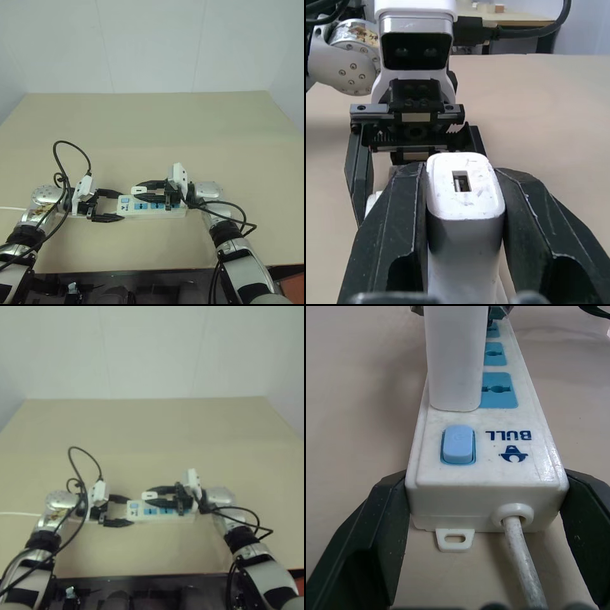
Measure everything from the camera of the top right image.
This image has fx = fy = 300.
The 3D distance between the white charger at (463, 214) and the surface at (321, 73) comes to 23.1 centimetres.
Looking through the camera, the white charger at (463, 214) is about 8.0 centimetres away.
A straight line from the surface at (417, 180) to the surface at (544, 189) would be 3.2 centimetres long.
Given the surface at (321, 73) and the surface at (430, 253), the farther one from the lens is the surface at (321, 73).
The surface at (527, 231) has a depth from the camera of 7.0 centimetres.
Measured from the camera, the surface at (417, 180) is 8.0 centimetres away.
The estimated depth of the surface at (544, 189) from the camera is 7.7 centimetres.
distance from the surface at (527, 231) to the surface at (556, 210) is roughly 0.8 centimetres
